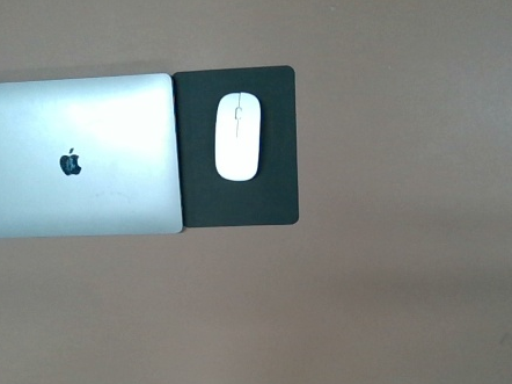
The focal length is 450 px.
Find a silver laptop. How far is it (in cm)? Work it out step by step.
Location: (72, 157)
Edges: (64, 80), (72, 234)
Size in the image = √((72 - 64)² + (234 - 80)²) = 154 px
Actual size ≈ 20.8 cm
Depth = focal length × actual size / size in the image = 450 × 20.8 / 154 = 60.8 cm
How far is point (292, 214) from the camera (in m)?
0.62
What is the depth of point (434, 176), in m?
0.60
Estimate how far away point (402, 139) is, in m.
0.59
